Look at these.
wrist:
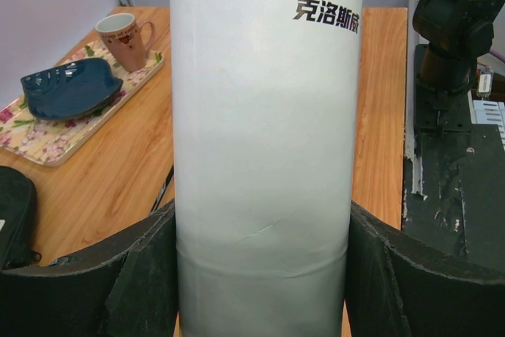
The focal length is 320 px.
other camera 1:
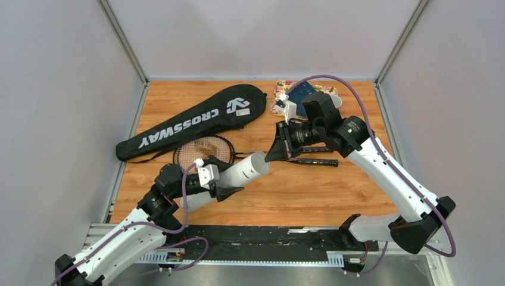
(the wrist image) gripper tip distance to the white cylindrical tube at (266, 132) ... 7.1 centimetres
